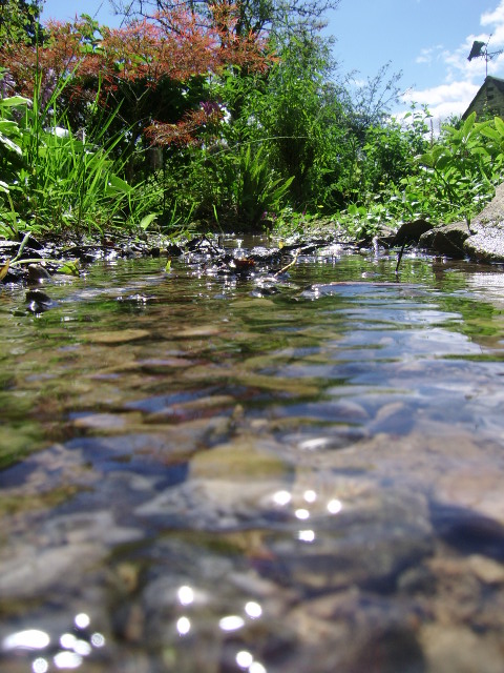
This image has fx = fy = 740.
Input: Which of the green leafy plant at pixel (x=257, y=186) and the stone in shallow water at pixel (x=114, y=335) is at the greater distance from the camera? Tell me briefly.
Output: The green leafy plant is further away.
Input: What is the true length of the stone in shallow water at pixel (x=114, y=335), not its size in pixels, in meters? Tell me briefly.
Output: 0.09 m or so.
